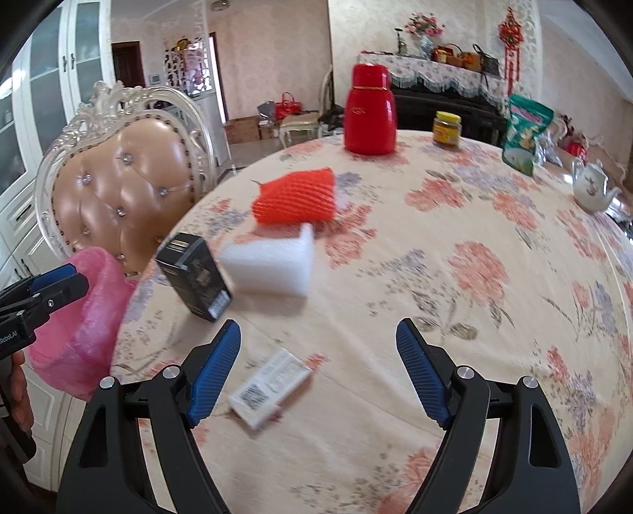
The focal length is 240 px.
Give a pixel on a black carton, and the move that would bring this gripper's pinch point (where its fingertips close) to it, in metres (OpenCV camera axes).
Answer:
(195,276), offset (-0.108, -0.024, 0.064)

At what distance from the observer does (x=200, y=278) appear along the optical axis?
0.201 metres

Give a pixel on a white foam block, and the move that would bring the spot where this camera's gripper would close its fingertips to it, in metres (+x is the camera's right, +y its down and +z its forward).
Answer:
(271, 266), offset (-0.045, -0.032, 0.098)

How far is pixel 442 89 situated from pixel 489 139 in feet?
2.547

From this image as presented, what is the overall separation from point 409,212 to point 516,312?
8.67 inches

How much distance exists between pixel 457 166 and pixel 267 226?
489mm

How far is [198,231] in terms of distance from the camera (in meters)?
0.355

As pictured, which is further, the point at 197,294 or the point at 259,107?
the point at 259,107

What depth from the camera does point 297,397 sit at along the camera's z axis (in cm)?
17.4

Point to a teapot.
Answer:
(592,186)

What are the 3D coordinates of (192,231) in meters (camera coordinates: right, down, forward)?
(-0.203, -0.048, 0.357)

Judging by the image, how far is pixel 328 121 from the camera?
2091 mm

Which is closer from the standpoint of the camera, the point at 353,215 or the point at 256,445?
the point at 256,445

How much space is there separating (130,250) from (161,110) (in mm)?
359

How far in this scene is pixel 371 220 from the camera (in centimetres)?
34.6

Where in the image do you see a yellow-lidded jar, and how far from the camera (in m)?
(447, 129), 0.567 m

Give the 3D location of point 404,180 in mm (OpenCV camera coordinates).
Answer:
(170, -161, 444)

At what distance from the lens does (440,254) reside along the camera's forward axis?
0.286 meters

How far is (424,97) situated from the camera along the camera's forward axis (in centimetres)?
171.4

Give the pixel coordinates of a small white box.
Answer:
(270, 382)

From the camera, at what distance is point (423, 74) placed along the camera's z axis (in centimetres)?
160.7

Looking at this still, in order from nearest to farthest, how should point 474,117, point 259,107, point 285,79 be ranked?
point 474,117 → point 285,79 → point 259,107

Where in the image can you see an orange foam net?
(296, 196)
